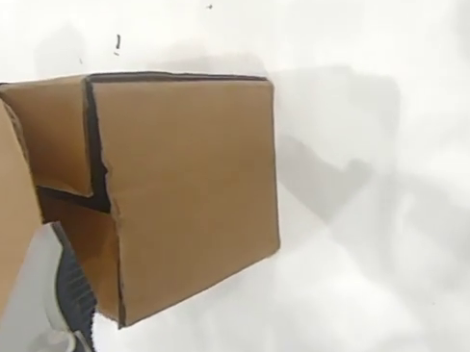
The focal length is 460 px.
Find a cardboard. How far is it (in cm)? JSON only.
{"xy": [156, 170], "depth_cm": 14.6}
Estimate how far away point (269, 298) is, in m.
0.228
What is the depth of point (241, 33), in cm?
20.3
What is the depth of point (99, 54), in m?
0.273
